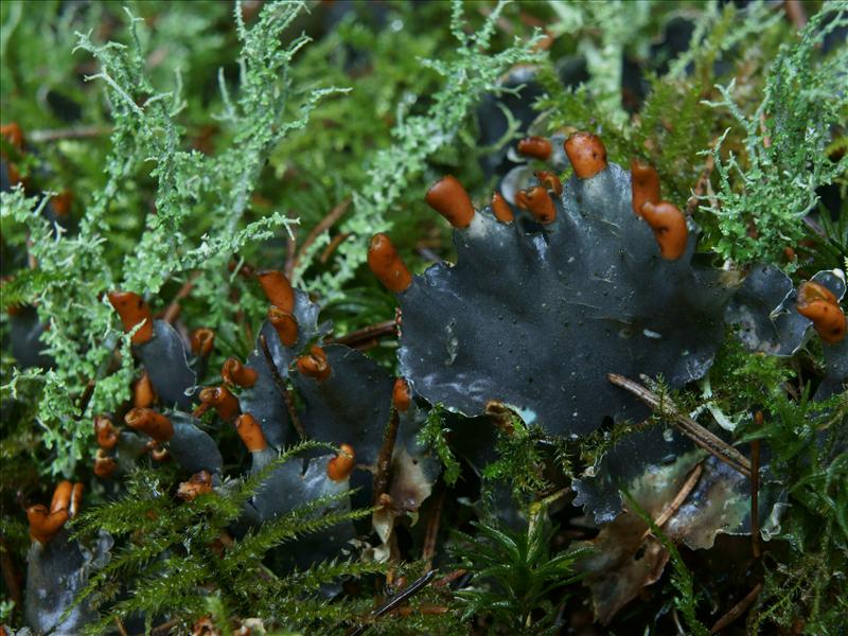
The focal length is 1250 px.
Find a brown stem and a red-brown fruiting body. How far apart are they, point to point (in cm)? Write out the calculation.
Brown stem: at (755, 490), depth: about 11.9 cm
Red-brown fruiting body: at (55, 512), depth: about 13.3 cm
Gap in the image plane: about 7.1 cm
Depth gap = 13.3 - 11.9 = 1.4 cm
Total distance = sqrt(gap in the image plane^2 + depth gap^2) = sqrt(7.1^2 + 1.4^2) = 7.2 cm
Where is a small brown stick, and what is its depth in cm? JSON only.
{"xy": [686, 425], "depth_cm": 12.4}
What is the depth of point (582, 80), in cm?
17.3
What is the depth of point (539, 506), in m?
0.125
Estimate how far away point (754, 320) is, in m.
0.126
